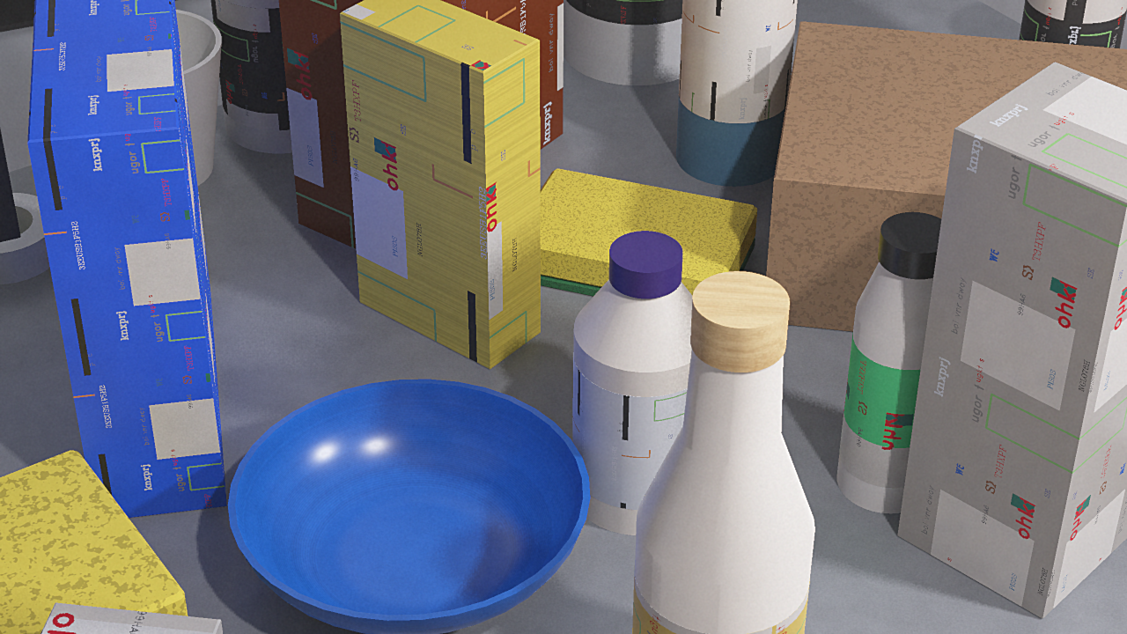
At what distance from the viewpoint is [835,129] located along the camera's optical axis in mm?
984

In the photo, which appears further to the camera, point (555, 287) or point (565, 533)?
point (555, 287)

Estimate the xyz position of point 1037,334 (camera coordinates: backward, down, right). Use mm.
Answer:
(-769, 7, 181)

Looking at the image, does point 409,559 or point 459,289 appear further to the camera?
point 459,289

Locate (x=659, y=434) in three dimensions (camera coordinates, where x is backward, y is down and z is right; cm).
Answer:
(-84.3, 4.9, 4.0)

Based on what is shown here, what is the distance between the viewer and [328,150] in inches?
40.24

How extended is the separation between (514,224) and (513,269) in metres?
0.025

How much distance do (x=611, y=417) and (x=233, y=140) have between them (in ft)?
1.263

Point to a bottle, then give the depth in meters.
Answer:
(887,364), 0.841 meters

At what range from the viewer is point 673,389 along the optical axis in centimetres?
83.1

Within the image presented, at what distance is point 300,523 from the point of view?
0.868 m

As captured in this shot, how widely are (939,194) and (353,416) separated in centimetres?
29.0

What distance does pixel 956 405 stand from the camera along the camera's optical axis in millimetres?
816

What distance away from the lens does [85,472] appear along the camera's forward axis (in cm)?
84.7

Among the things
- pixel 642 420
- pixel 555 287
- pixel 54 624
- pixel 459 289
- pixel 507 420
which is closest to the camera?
pixel 54 624

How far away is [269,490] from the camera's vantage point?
86.5 centimetres

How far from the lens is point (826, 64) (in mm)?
1035

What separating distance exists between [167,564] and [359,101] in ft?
0.757
